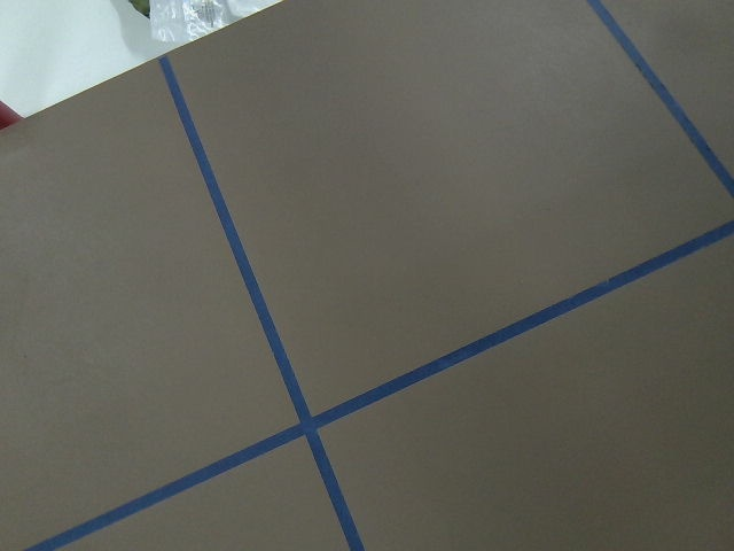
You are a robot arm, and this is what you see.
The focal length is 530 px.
[request] For this image, determine the depth of the surface at (525, 280). Measure in millimeters.
[reply] Close to 440 millimetres.
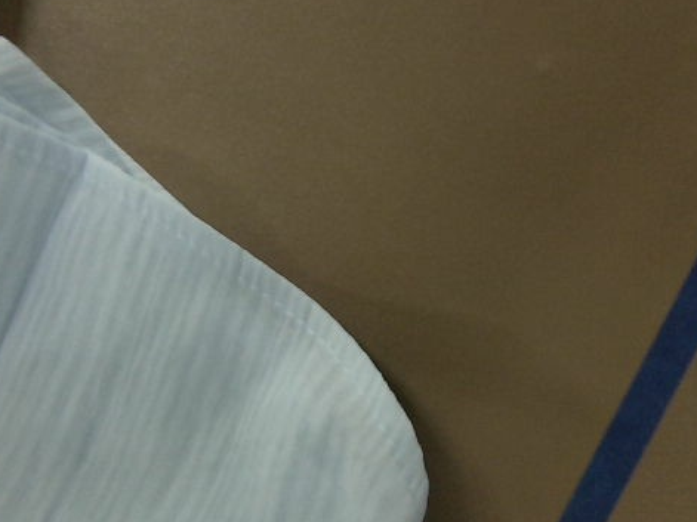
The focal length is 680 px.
[request] For this image, determine the depth of the surface at (668, 76). Measure in millimeters.
[reply] Close to 172 millimetres.
